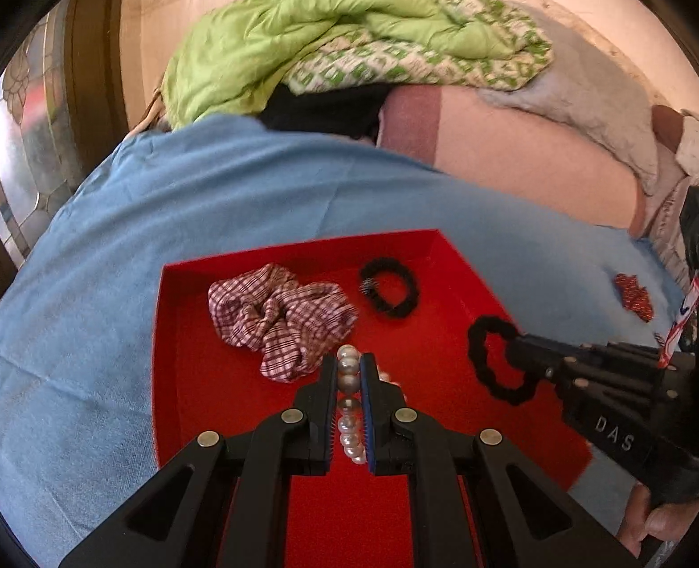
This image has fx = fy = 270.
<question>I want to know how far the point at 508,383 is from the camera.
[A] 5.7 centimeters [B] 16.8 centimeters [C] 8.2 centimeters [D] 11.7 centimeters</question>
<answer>B</answer>
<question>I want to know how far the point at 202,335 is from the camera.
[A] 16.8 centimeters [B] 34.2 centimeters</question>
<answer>A</answer>
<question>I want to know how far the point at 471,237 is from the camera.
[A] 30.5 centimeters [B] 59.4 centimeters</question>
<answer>A</answer>
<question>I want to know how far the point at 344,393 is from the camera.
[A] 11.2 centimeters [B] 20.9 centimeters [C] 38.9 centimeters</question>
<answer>A</answer>
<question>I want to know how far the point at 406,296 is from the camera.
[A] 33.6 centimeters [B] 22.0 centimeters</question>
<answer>B</answer>
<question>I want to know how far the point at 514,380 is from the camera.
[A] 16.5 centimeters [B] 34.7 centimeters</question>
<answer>A</answer>
